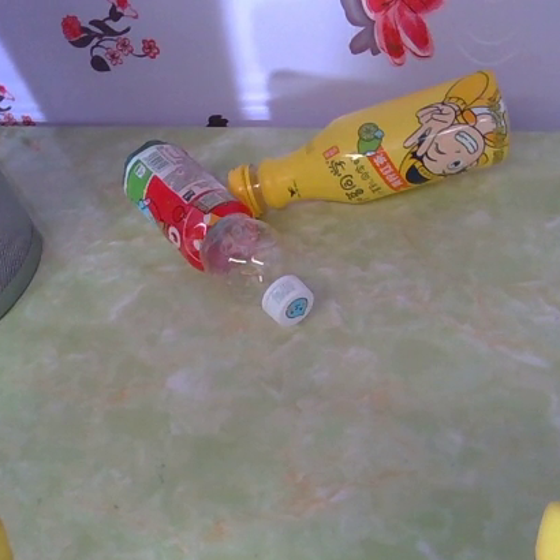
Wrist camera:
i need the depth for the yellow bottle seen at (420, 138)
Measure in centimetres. 37.3 cm
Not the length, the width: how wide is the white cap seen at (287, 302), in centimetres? 3.2 cm
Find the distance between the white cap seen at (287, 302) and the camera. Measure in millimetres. 337 mm
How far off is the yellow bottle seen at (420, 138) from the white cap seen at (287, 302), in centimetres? 15.6 cm
